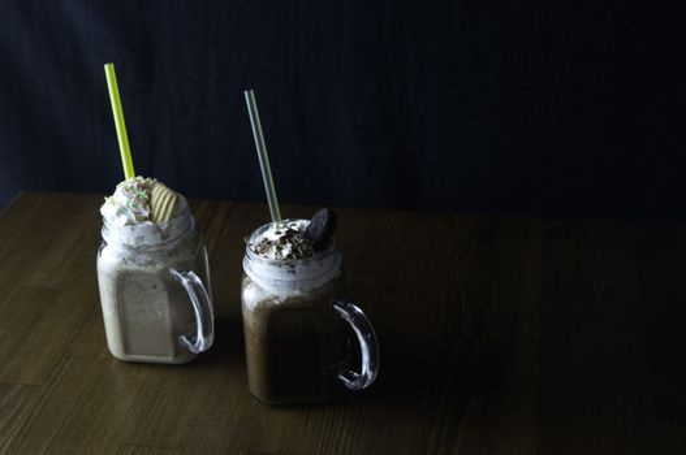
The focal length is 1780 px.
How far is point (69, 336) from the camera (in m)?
1.428
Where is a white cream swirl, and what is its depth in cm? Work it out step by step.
Pixel: (129, 203)
Opposite edges: (108, 222), (152, 178)
Apparent size = sqrt((152 - 108)**2 + (222 - 178)**2) = 62 px
True size ~ 4.7 cm
Distance from the camera = focal length * true size / apparent size = 1780 * 4.7 / 62 = 134.9 cm
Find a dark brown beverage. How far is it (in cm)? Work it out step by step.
Pixel: (298, 320)
Opposite edges: (276, 226), (319, 402)
Apparent size = sqrt((319 - 276)**2 + (402 - 226)**2) = 181 px
True size ~ 13.2 cm
Distance from the camera = focal length * true size / apparent size = 1780 * 13.2 / 181 = 129.8 cm
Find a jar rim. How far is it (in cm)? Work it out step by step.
Pixel: (150, 232)
Opposite edges: (103, 238), (194, 224)
Apparent size = sqrt((194 - 103)**2 + (238 - 224)**2) = 92 px
True size ~ 6.9 cm
Distance from the camera = focal length * true size / apparent size = 1780 * 6.9 / 92 = 133.5 cm
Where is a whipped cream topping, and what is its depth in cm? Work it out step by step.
Pixel: (287, 263)
Opposite edges: (244, 269), (340, 255)
Apparent size = sqrt((340 - 244)**2 + (269 - 255)**2) = 97 px
True size ~ 7.0 cm
Distance from the camera = focal length * true size / apparent size = 1780 * 7.0 / 97 = 128.5 cm
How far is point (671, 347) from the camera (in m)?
1.403
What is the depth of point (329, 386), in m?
1.327
